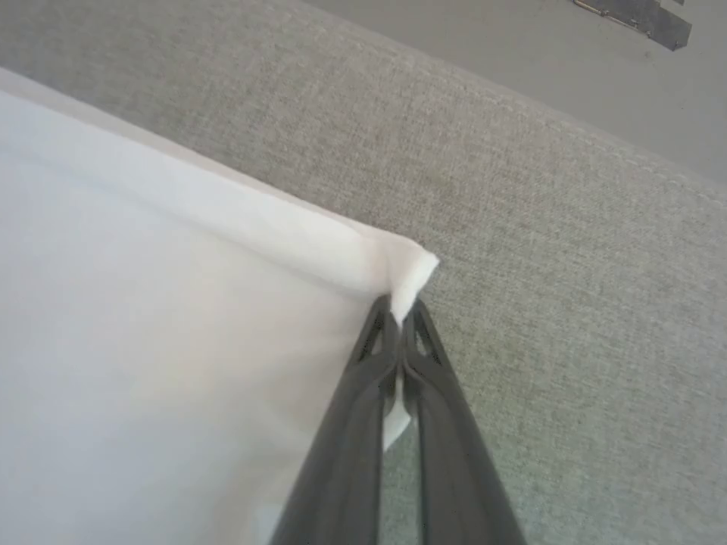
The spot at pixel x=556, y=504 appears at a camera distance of 10.8 centimeters.
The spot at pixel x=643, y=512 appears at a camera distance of 10.7 centimeters.
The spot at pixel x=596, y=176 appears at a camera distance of 12.2 centimeters.
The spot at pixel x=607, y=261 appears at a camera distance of 11.6 centimeters.
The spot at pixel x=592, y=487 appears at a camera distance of 10.9 centimeters.
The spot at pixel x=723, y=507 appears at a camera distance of 10.7 centimeters.
